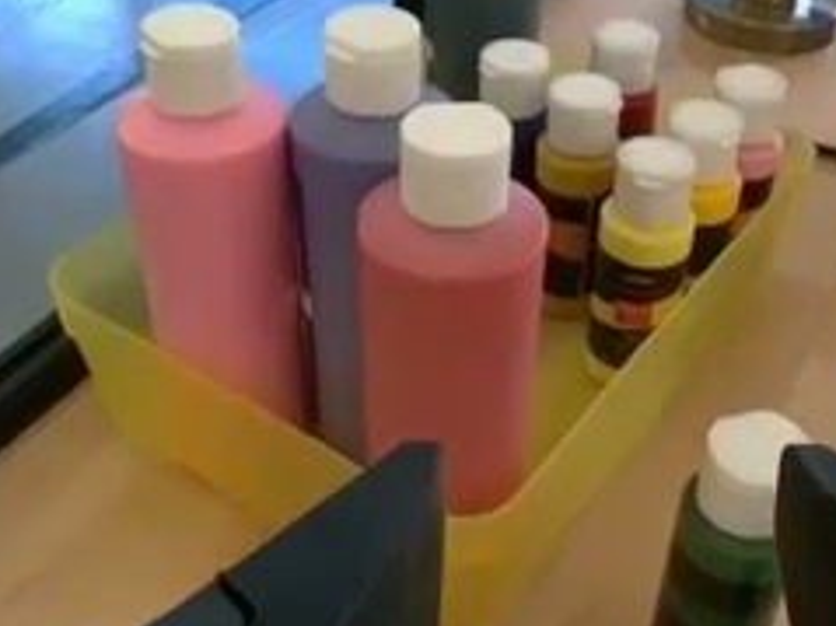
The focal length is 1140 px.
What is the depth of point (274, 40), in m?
2.363
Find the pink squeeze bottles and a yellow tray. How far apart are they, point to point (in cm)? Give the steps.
Pink squeeze bottles: at (449, 330), depth ~ 29.2 cm
Yellow tray: at (582, 466), depth ~ 36.6 cm
Gap in the image plane ~ 6.1 cm
Depth gap = 36.6 - 29.2 = 7.4 cm
Straight-line distance = sqrt(gap in the image plane**2 + depth gap**2) = sqrt(6.1**2 + 7.4**2) = 9.6 cm
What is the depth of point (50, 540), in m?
0.376
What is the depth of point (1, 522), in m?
0.380
